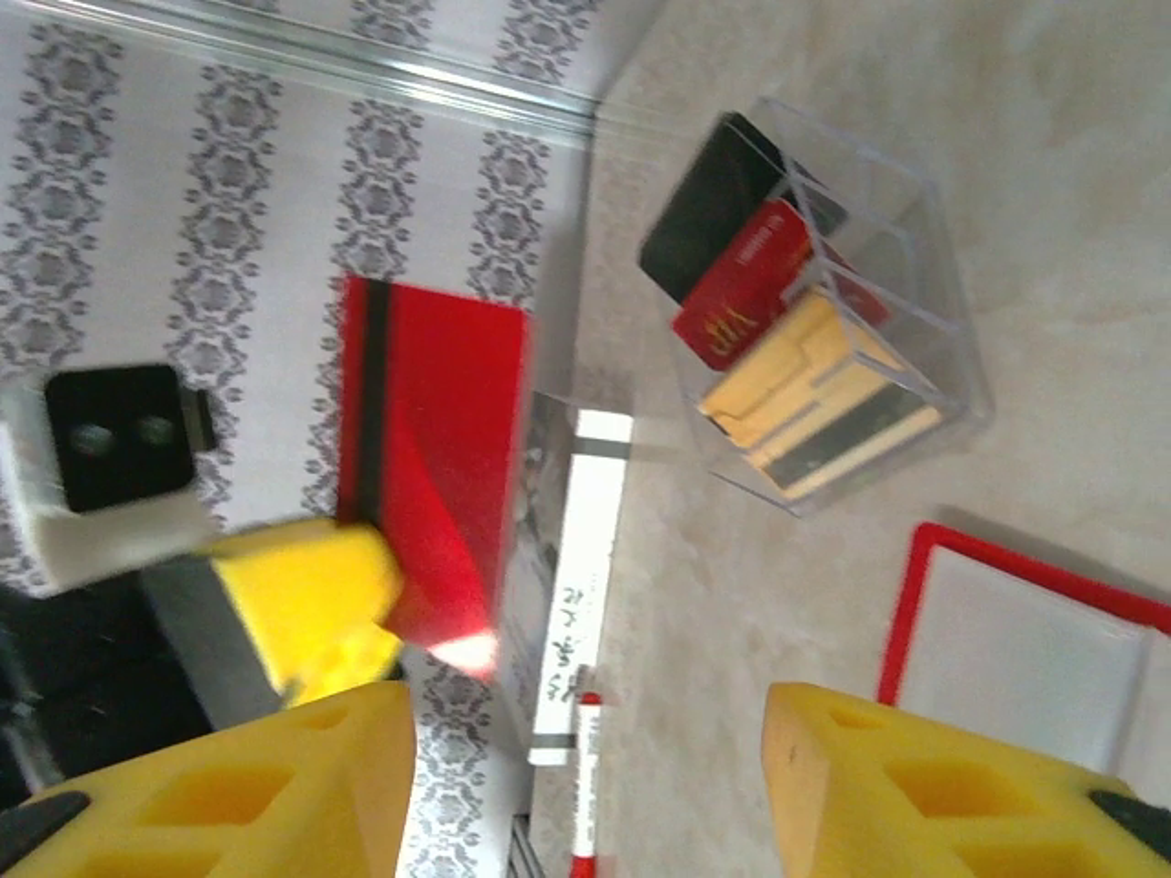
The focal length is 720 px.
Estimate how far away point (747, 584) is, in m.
0.343
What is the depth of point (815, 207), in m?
0.238
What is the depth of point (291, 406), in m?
0.683
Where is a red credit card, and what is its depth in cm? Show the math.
Position in the image: (430, 460)
Opposite edges: (409, 641), (440, 293)
Apparent span = √((440 − 409)² + (641 − 293)²) = 349 px
Real span ≈ 8.4 cm
Distance from the camera = focal length × real span / apparent span = 720 × 8.4 / 349 = 17.3 cm
